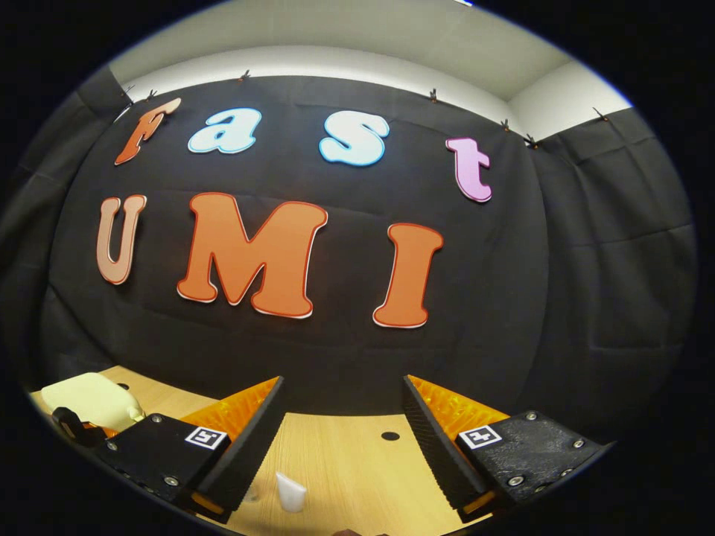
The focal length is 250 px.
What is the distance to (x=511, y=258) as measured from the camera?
0.722 meters

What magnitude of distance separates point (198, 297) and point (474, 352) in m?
0.834

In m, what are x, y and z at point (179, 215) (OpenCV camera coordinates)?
(-0.465, -0.163, 0.487)

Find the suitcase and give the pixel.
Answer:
[89,400]

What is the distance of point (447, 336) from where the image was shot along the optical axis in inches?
25.54

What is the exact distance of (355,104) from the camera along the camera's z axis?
0.620 m

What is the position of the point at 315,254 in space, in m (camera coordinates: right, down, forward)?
(-0.100, -0.037, 0.562)

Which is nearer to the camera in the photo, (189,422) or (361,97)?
(189,422)

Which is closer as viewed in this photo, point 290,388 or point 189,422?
point 189,422

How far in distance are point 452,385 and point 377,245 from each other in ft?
1.863

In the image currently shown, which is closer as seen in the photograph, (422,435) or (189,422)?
(189,422)

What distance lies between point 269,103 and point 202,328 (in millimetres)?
796

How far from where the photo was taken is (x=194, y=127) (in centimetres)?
50.3

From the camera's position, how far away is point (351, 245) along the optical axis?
58.6 centimetres

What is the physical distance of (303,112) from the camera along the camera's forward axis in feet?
1.902

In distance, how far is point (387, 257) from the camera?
60.9cm

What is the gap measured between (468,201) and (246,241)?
66.6 cm

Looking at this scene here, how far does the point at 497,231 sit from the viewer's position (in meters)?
0.715
